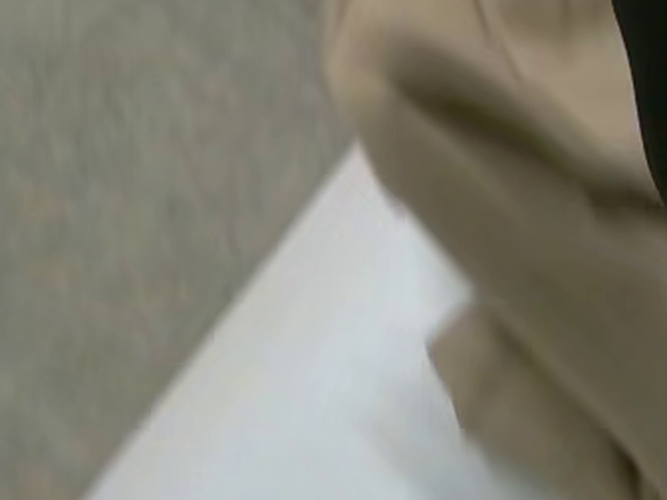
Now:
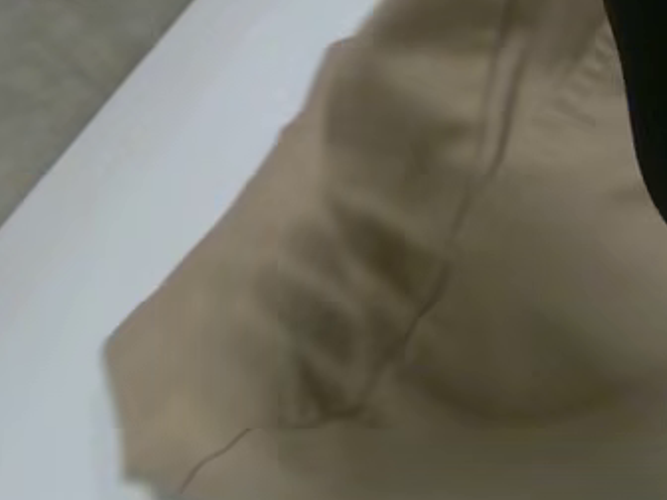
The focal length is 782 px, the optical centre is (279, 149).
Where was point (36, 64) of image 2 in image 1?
[320, 80]
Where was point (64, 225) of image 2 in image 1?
[356, 226]
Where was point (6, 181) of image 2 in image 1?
[297, 186]
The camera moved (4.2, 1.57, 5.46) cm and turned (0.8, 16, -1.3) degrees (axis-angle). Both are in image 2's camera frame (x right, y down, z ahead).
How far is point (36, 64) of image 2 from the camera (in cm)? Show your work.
Match in image 1: (320, 80)
Lens distortion: small
Without the rotation = (320, 80) rotated by (-0.8, -16, 1.3) degrees = (100, 88)
Disparity in x = 100 - 36 = 64 px
Pixels from centre = 100 - 279 = -179 px
Depth = (focal length · move right - pixels from centre · move ahead) / disparity = (782 · 4.2 - (-179) · 5.46) / 64 = (3284.4 - (-977.34)) / 64 = 4261.74 / 64 = 66.6 cm
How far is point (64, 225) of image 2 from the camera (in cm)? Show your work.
Match in image 1: (356, 226)
Lens distortion: small
Without the rotation = (356, 226) rotated by (-0.8, -16, 1.3) degrees = (134, 237)
Disparity in x = 134 - 64 = 70 px
Pixels from centre = 134 - 279 = -145 px
Depth = (focal length · move right - pixels from centre · move ahead) / disparity = (782 · 4.2 - (-145) · 5.46) / 70 = (3284.4 - (-791.7)) / 70 = 4076.1 / 70 = 58.2 cm
